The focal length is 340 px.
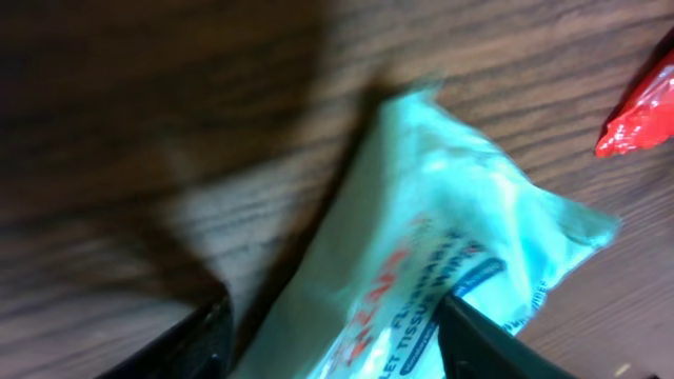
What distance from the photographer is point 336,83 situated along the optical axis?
76mm

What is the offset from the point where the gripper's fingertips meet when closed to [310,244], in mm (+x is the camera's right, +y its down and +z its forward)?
(-7, -19, 3)

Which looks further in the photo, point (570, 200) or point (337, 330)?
point (570, 200)

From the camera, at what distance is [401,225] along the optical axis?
0.269 feet

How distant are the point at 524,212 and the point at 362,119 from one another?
0.052 m

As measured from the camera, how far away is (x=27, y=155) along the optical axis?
0.205ft

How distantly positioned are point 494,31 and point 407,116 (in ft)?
0.099

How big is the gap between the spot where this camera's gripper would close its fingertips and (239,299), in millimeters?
28

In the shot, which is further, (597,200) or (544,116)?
(597,200)

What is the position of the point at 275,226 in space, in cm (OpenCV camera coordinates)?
(-1.5, 1.0, 9.0)

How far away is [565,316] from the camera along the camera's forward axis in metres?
0.189

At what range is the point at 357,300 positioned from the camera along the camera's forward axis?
8.3 centimetres

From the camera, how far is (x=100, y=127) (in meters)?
0.065

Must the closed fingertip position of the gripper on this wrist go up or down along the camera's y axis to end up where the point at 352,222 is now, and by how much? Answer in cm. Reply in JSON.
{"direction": "up", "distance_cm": 2.6}

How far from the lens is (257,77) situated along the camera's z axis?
0.070 m

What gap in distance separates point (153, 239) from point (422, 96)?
74mm

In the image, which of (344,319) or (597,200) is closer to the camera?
(344,319)

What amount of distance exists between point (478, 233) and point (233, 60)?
70mm

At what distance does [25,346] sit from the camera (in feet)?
0.271

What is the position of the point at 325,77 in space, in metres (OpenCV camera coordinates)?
(-0.002, -0.024, 0.075)

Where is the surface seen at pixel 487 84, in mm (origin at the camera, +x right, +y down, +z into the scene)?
(41, -28, 91)

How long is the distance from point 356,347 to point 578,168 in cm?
10.4

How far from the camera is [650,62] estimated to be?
109 mm

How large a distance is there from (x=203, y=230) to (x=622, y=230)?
0.610 ft

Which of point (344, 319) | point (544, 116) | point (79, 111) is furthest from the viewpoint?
point (544, 116)

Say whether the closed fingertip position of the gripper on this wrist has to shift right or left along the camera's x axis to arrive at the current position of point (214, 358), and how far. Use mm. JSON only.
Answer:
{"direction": "left", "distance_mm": 29}

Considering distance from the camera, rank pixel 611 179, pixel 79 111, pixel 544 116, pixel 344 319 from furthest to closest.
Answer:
pixel 611 179 > pixel 544 116 > pixel 344 319 > pixel 79 111
